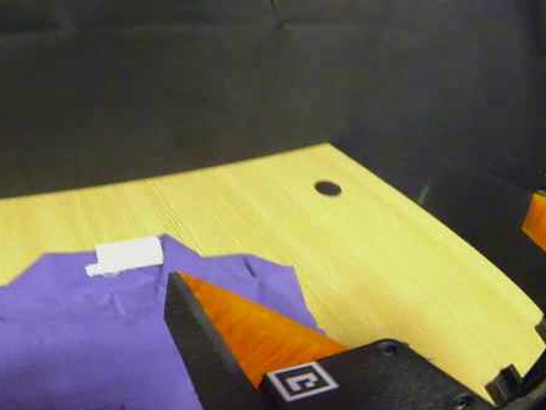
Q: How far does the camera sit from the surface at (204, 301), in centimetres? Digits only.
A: 13.9
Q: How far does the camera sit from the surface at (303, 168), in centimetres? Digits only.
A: 82.5
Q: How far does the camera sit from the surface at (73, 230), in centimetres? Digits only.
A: 53.7
